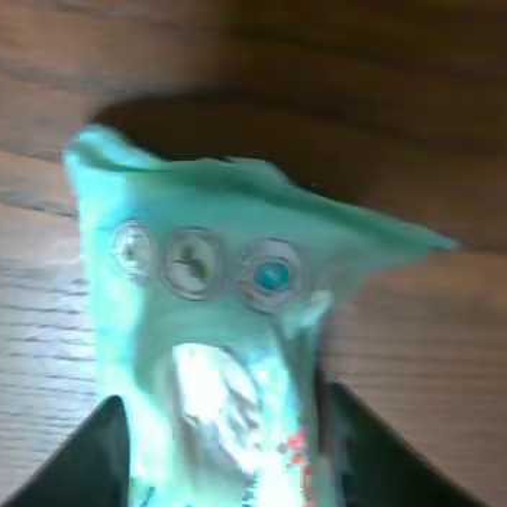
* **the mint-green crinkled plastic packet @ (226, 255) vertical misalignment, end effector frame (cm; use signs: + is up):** 3.4
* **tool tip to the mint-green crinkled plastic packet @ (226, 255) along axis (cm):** 1.1
